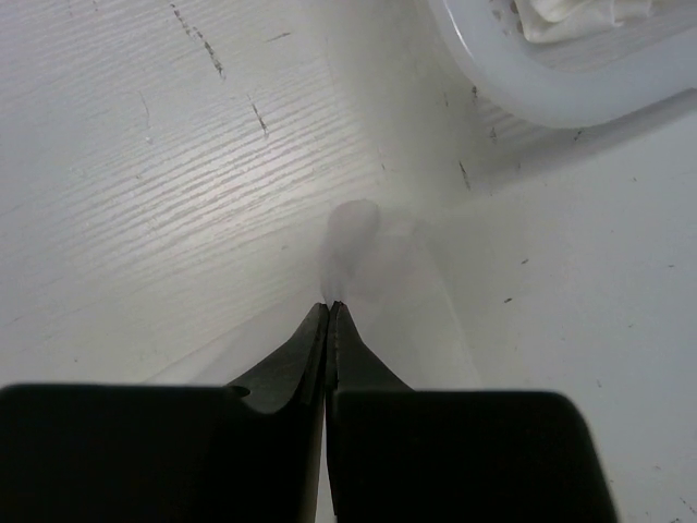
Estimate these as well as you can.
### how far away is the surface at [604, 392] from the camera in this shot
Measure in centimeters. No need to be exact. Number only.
24

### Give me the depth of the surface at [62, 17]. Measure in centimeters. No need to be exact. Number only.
19

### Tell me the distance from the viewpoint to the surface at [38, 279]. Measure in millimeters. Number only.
197

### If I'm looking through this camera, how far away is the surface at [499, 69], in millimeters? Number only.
106

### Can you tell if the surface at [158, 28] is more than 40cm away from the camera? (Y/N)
N

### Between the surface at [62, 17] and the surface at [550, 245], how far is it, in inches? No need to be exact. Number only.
10

